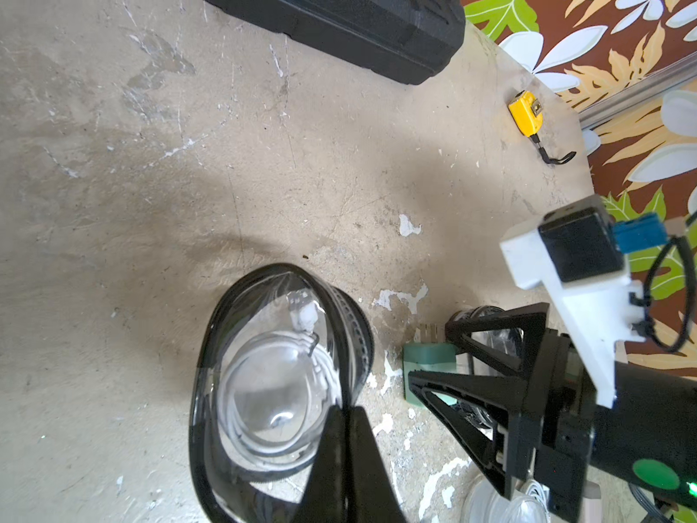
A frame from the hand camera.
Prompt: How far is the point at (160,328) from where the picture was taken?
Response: 0.163m.

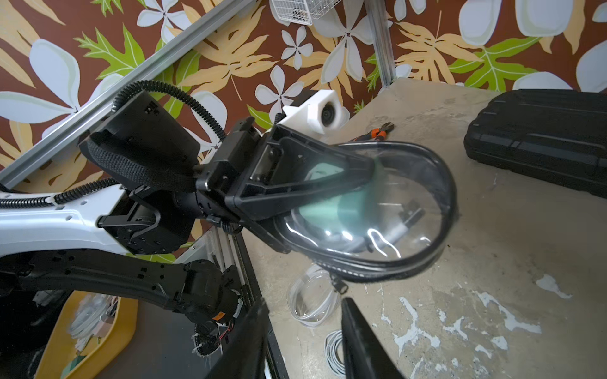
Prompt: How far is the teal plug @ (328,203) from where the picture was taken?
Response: 0.126m.

